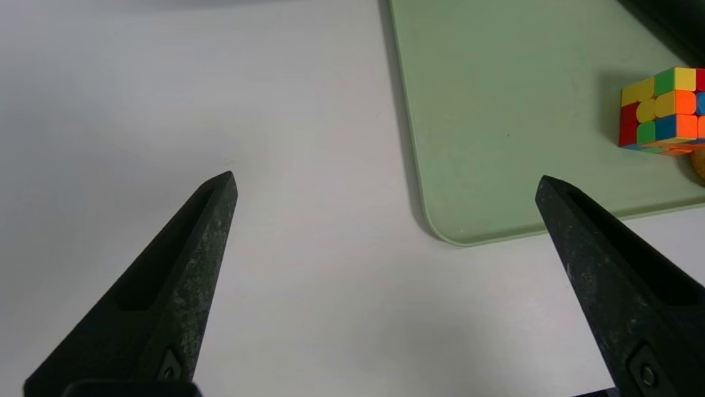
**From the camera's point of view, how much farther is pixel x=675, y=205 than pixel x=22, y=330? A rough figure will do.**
7 cm

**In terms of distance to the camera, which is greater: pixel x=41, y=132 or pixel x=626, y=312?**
pixel x=41, y=132

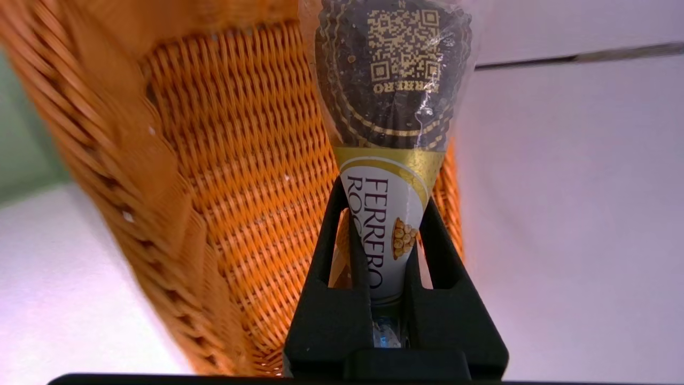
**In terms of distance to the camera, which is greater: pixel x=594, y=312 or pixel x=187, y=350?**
pixel x=594, y=312

